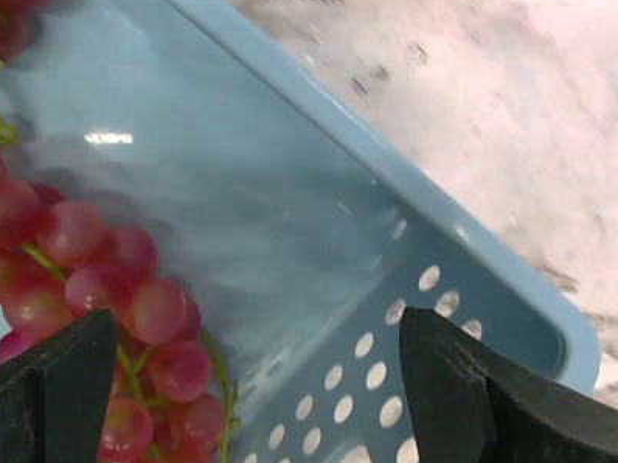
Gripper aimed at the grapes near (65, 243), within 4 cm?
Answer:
No.
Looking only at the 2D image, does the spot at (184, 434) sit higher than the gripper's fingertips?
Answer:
No.
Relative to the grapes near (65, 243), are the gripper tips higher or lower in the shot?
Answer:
Lower.
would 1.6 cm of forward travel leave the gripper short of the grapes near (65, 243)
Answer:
Yes.
